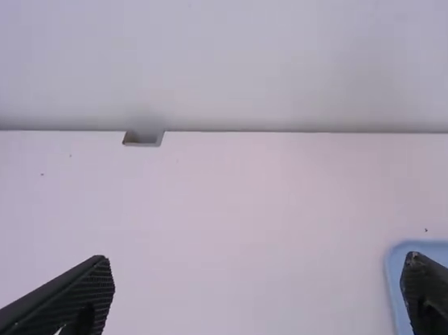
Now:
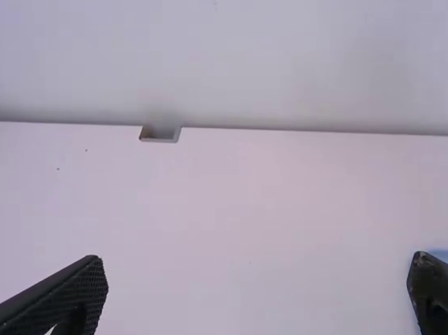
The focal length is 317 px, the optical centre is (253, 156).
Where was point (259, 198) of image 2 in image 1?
[240, 197]
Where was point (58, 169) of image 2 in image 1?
[42, 175]
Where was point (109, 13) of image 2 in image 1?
[90, 21]
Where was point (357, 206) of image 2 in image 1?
[335, 202]
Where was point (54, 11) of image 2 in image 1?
[35, 20]
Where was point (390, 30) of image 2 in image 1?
[359, 33]
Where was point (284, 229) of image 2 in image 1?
[264, 226]
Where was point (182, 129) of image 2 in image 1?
[166, 133]
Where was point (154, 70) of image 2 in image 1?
[136, 76]
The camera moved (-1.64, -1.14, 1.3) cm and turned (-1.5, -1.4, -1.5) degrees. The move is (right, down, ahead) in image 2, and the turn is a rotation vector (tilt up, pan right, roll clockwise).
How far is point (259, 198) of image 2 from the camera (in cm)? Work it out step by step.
Match in image 1: (240, 197)
Lens distortion: small
With the camera's turn undone = (240, 197) rotated by (1.5, 1.4, 1.5) degrees = (247, 188)
Disparity in x = 247 - 259 = -12 px
Pixels from centre = 247 - 253 = -6 px
Depth = (focal length × move right - pixels from centre × move ahead) / disparity = (317 × (-1.64) - (-6) × 1.3) / (-12) = (-519.88 - (-7.8)) / (-12) = -512.08 / (-12) = 42.7 cm
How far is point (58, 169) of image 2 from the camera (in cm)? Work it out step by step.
Match in image 1: (42, 175)
Lens distortion: small
With the camera's turn undone = (42, 175) rotated by (1.5, 1.4, 1.5) degrees = (53, 161)
Disparity in y = 161 - 169 = -8 px, too small to triangulate
Depth by eye ≈ 47.7 cm
